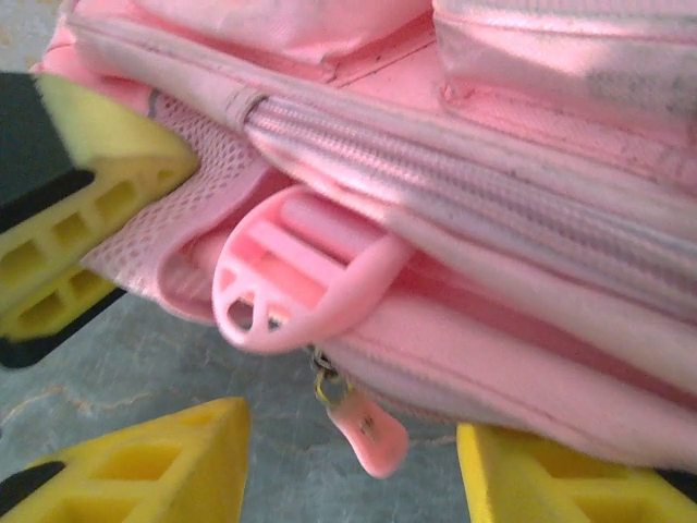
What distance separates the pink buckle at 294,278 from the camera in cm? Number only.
8.5
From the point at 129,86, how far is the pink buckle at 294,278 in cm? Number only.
11.5
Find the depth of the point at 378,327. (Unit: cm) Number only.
7.9
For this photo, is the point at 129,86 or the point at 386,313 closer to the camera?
point at 386,313
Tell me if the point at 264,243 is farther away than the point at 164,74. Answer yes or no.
no
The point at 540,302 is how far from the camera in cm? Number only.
6.5
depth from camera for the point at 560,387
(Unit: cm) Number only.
6.4
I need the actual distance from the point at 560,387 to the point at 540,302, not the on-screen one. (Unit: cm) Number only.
1.3
